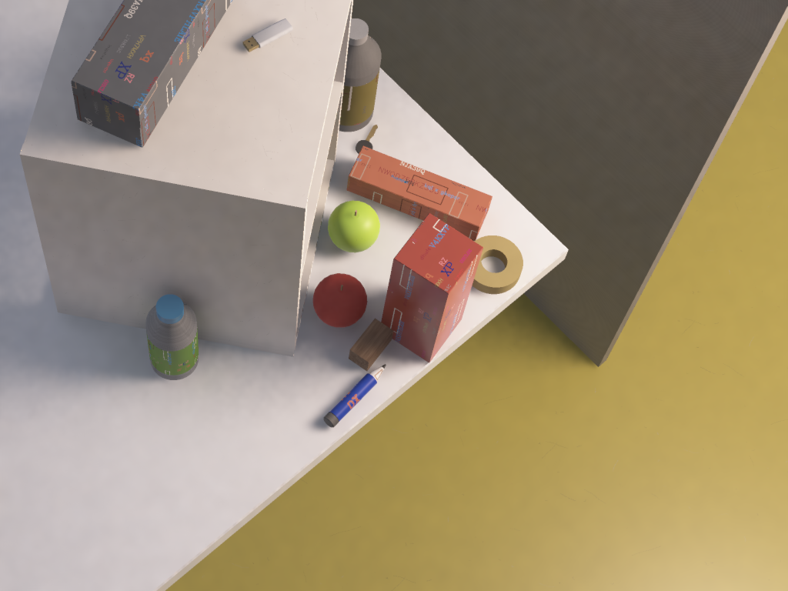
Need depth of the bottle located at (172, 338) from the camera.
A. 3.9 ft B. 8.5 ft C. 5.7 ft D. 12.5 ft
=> C
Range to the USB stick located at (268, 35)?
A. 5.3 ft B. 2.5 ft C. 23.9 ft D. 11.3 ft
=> A
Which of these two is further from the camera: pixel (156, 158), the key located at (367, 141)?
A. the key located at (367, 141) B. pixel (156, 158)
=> A
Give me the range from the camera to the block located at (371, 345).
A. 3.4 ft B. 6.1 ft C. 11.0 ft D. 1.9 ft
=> B
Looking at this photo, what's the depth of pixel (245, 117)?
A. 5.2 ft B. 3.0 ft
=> A
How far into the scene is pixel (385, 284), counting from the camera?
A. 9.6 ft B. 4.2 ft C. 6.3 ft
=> C
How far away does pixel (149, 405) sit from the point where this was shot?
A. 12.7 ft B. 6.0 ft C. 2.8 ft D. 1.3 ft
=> B
